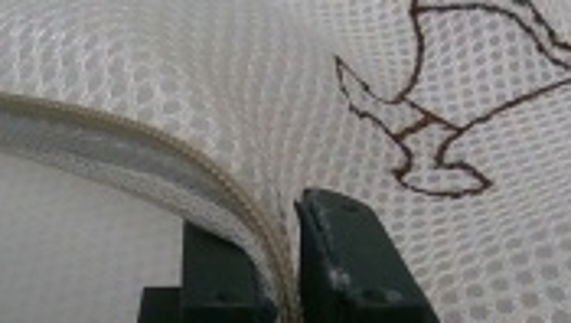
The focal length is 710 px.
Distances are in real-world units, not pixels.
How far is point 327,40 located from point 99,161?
9.3 centimetres

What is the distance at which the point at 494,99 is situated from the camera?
0.601ft

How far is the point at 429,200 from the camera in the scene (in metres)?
0.157

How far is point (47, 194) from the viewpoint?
5.21 inches

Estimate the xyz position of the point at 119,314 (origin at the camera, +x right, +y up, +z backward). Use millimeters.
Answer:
(-28, -26, -116)

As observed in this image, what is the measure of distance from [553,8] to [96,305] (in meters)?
0.150

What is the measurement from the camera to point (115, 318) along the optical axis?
116mm

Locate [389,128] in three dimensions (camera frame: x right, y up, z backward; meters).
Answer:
(0.025, 0.008, -0.177)

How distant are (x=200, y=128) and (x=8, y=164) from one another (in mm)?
55

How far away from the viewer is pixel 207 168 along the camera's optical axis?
3.87 inches

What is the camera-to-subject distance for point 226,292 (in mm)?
80

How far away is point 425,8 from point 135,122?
4.74 inches

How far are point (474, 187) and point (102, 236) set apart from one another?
0.083 metres

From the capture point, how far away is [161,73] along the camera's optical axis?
0.112 meters

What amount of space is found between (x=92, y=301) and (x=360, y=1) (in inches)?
4.81

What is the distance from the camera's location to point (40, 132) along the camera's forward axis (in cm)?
12.1

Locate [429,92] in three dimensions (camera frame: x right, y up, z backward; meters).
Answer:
(0.036, 0.017, -0.186)

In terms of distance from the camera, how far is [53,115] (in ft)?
0.377
